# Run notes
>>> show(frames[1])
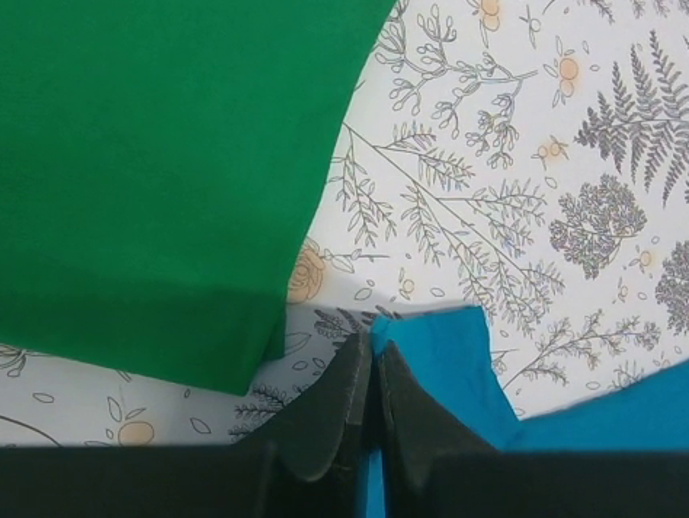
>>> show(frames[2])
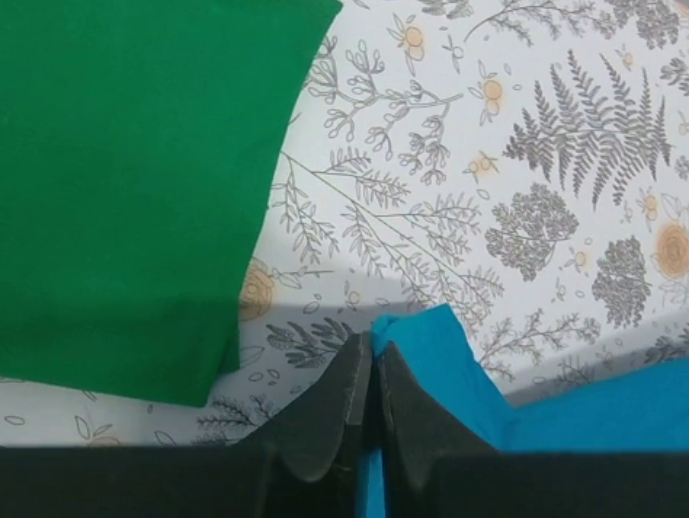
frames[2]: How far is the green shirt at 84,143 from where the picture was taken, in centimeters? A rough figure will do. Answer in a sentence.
That's 22 cm.

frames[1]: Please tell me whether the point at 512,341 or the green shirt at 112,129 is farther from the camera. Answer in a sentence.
It would be the point at 512,341.

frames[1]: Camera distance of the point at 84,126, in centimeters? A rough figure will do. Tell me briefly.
Around 20 cm.

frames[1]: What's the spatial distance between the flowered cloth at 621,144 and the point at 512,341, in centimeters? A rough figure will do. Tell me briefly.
About 13 cm, straight-line.

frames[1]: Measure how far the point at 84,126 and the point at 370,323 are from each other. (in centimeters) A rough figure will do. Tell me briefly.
Estimated: 14 cm.

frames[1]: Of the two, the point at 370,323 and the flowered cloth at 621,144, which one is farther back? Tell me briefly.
The flowered cloth at 621,144, I'd say.

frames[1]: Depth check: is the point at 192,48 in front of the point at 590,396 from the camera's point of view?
Yes.

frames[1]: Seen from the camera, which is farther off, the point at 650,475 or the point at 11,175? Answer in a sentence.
The point at 11,175 is the farther one.

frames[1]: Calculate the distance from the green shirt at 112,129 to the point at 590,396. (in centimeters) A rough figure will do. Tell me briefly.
Close to 28 cm.

